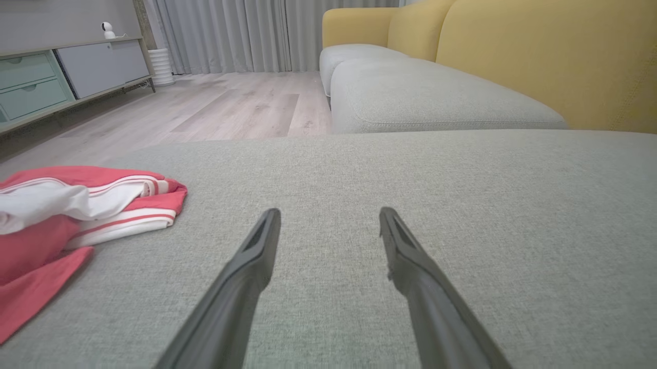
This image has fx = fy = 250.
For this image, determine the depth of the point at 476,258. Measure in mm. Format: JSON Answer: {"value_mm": 178}
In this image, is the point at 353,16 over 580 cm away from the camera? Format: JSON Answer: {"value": false}
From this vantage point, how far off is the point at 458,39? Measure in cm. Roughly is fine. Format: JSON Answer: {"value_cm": 120}
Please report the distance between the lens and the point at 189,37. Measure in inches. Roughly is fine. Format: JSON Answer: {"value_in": 122}
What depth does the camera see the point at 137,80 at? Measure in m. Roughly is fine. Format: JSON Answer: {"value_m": 2.18}
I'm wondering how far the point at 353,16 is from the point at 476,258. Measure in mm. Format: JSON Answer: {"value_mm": 2830}
